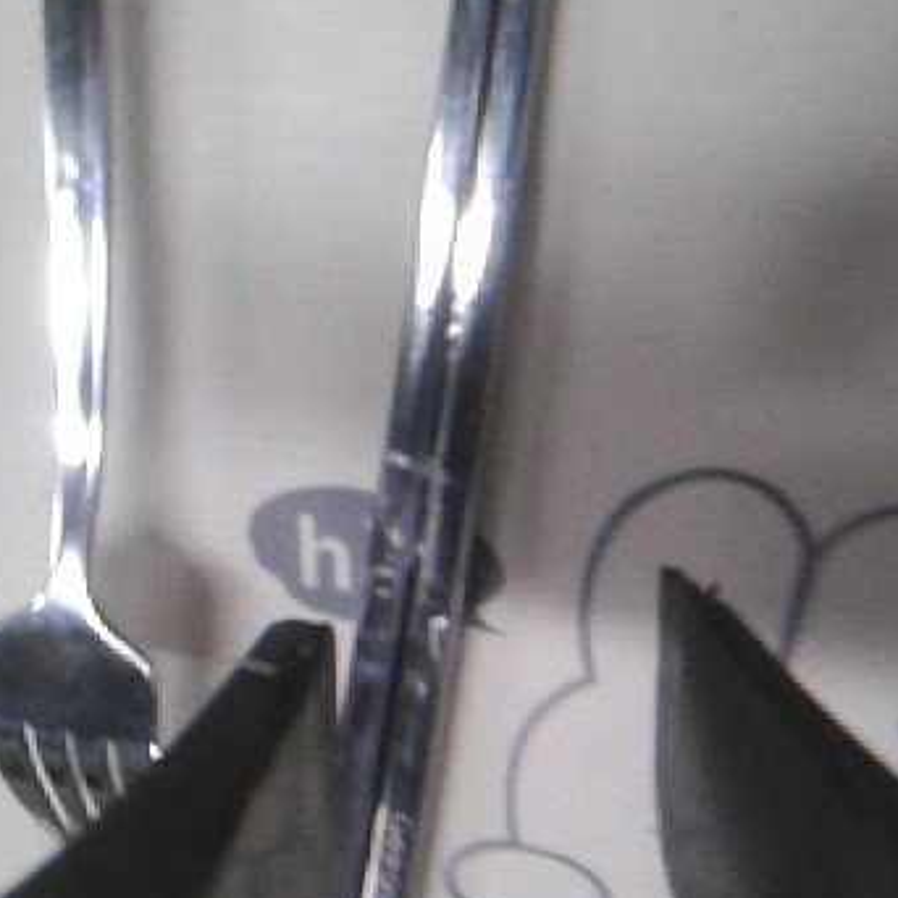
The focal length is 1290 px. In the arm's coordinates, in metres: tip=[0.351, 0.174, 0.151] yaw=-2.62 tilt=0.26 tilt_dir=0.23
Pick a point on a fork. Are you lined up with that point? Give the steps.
Fork: pixel (69, 705)
Going straight down, the gripper lands at: (585, 539)
Error right in the picture ≈ -0.059 m
Error up in the picture ≈ -0.018 m
Picture right, in the arm's axes = (cos(yaw), sin(yaw)) = (cos(-2.62), sin(-2.62)) = (-0.867, -0.498)
Picture up, in the arm's axes = (-sin(yaw), cos(yaw)) = (0.498, -0.867)
Move = error right × picture right + error up × picture up = -0.059 × (-0.867, -0.498) + (-0.018) × (0.498, -0.867) = (0.042, 0.045) m
Goal = tip + move = (0.351, 0.174) + (0.042, 0.045) = (0.393, 0.219) m
Length of the move = √(0.042² + 0.045²) = 0.062 m
Lined up (within 0.02 m)? 0.062 ≥ 0.02, so no
